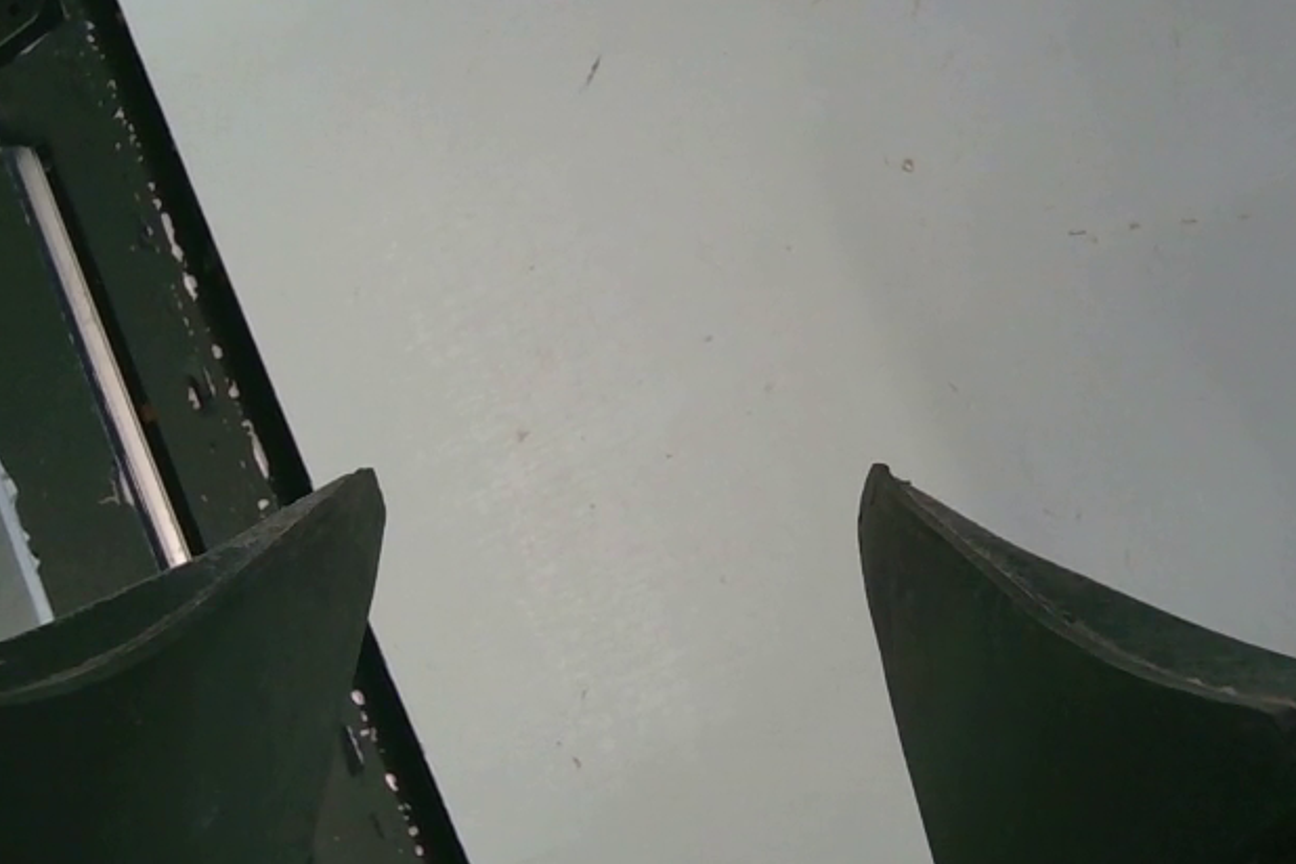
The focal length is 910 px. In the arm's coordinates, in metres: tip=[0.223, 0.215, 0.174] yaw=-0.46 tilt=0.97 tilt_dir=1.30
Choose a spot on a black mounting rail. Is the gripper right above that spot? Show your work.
Black mounting rail: pixel (89, 307)
Where the gripper would land: (743, 463)
Gap right in the picture ≈ -0.274 m
Gap up in the picture ≈ 0.063 m
Picture right, in the arm's axes = (cos(yaw), sin(yaw)) = (cos(-0.46), sin(-0.46)) = (0.896, -0.444)
Picture up, in the arm's axes = (-sin(yaw), cos(yaw)) = (0.444, 0.896)
Move = gap right · picture right + gap up · picture up = -0.274 · (0.896, -0.444) + 0.063 · (0.444, 0.896) = (-0.218, 0.178) m
Target = tip + move = (0.223, 0.215) + (-0.218, 0.178) = (0.005, 0.393) m
Length of the move = √((-0.218)² + 0.178²) = 0.281 m
Lined up (within 0.02 m)? 0.281 ≥ 0.02, so no
